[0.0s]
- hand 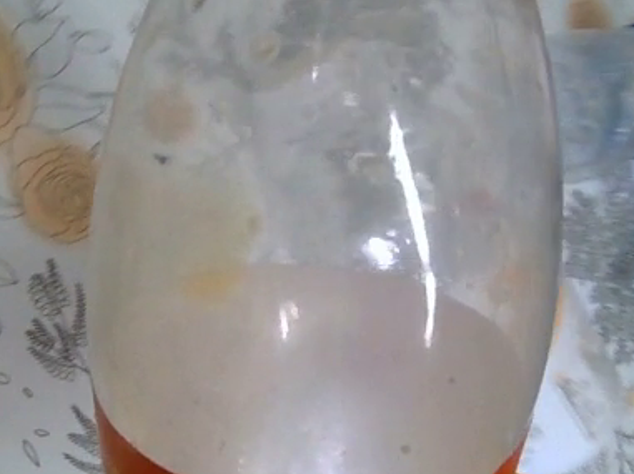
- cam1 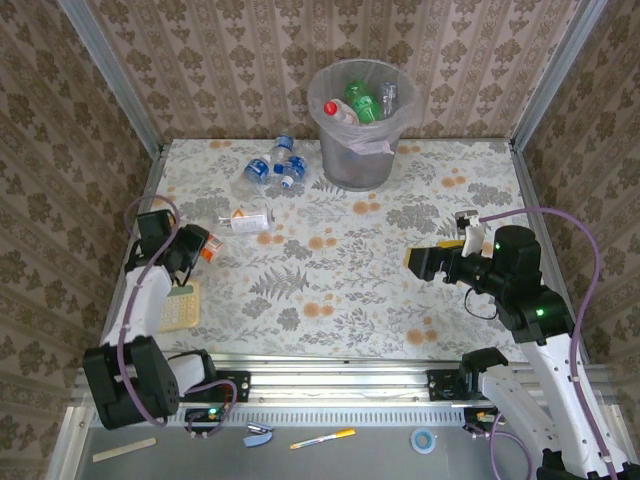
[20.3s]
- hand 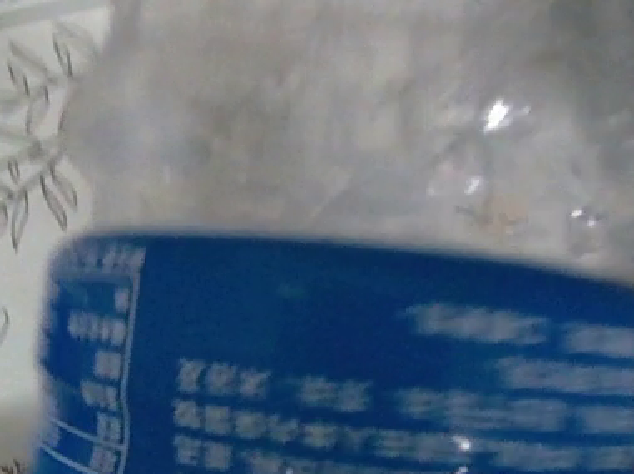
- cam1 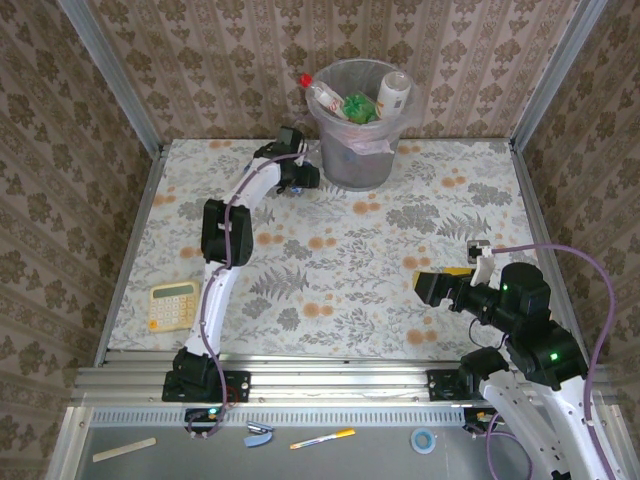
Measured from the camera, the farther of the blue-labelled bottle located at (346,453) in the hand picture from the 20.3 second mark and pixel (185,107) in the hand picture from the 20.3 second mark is pixel (185,107) in the hand picture from the 20.3 second mark.
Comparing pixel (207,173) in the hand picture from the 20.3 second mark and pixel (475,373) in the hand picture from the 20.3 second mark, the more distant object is pixel (207,173) in the hand picture from the 20.3 second mark.
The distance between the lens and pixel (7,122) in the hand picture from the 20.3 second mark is 10.0 cm.
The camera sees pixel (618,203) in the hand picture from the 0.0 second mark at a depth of 37.3 cm.
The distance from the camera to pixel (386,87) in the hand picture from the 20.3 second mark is 11.1 cm.
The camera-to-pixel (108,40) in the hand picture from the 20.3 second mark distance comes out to 10.4 cm.
